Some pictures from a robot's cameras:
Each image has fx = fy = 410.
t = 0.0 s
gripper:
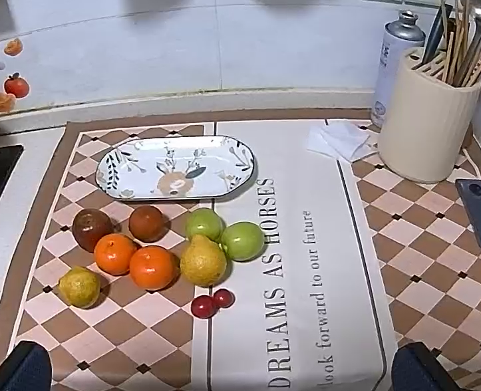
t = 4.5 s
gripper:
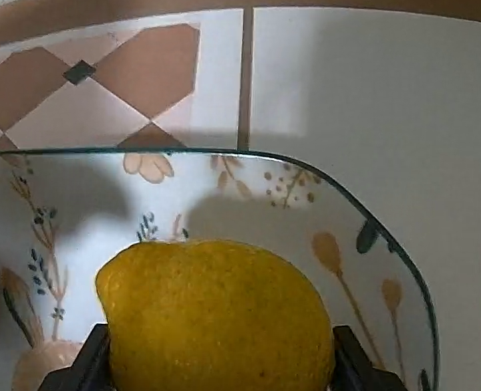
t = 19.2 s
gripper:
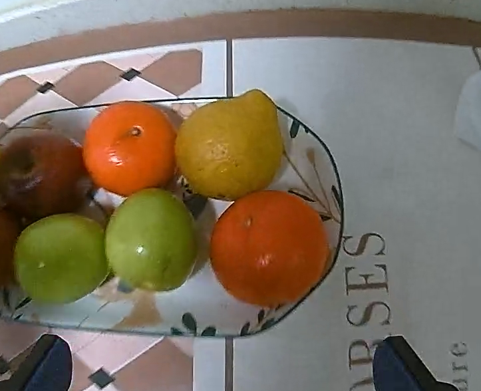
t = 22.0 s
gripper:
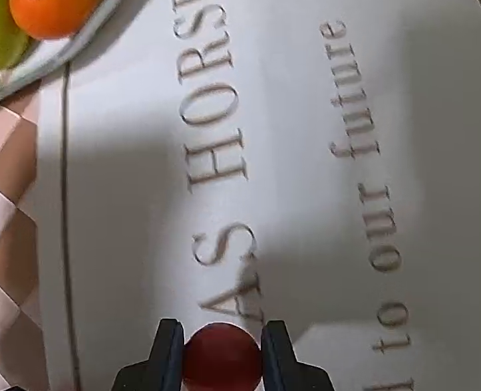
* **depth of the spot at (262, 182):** 0.168 m
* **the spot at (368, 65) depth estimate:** 0.162 m
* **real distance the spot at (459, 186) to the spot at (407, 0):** 0.088 m
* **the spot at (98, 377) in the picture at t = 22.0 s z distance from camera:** 0.176 m
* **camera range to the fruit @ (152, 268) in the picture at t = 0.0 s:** 0.540 m
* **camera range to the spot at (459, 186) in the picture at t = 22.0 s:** 0.141 m
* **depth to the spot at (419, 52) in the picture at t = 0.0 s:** 0.641 m
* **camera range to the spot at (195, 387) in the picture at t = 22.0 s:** 0.109 m
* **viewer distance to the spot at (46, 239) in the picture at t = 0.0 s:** 0.632 m
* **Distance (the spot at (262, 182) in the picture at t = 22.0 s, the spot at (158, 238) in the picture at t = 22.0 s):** 0.053 m
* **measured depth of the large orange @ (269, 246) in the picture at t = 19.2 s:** 0.203 m
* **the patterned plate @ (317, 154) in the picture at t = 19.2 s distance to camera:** 0.257 m
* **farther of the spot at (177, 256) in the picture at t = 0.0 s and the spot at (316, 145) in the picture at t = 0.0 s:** the spot at (316, 145) in the picture at t = 0.0 s
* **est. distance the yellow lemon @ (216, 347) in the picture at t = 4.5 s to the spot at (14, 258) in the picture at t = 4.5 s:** 0.123 m
